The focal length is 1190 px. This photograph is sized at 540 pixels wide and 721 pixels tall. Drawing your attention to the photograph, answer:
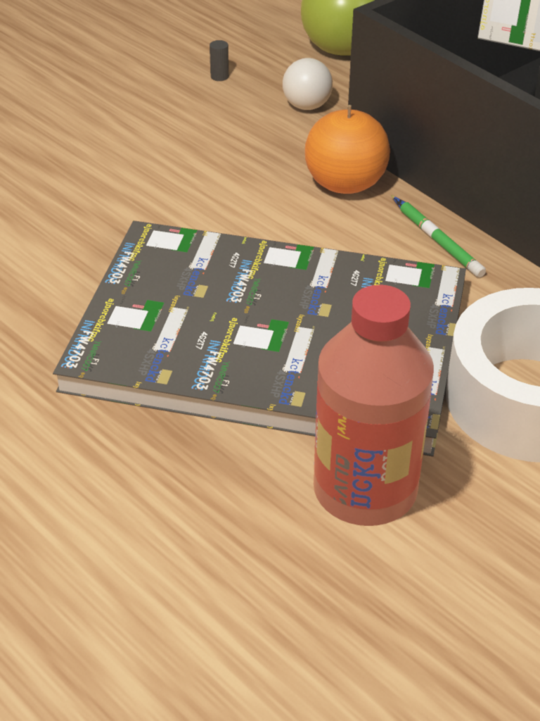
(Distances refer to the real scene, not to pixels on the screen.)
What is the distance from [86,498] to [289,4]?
64.0 centimetres

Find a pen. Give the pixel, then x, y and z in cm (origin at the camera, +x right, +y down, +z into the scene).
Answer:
[441,238], at (12.6, -9.0, 88.0)

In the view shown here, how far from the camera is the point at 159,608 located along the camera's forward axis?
0.650m

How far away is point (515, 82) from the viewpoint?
3.453ft

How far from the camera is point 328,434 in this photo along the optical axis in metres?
0.658

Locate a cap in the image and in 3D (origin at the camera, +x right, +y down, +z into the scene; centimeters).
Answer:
(219, 60), at (-4.5, -26.2, 104.4)

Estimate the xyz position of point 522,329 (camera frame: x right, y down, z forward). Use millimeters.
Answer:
(165, -20, 777)

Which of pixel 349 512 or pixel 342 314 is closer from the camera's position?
pixel 349 512

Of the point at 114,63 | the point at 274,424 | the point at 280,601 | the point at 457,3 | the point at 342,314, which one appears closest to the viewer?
the point at 280,601

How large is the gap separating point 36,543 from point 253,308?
223 mm

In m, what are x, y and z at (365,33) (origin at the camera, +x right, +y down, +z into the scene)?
(0.072, -0.248, 0.904)

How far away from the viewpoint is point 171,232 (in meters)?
0.868

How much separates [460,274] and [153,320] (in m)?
0.217

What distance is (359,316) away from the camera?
2.005 feet

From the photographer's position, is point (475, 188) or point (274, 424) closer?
point (274, 424)

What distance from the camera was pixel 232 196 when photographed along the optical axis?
931 millimetres

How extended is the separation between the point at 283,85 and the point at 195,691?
1.854 ft

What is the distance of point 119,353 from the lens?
774 millimetres

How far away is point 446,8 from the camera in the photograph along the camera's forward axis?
959 millimetres
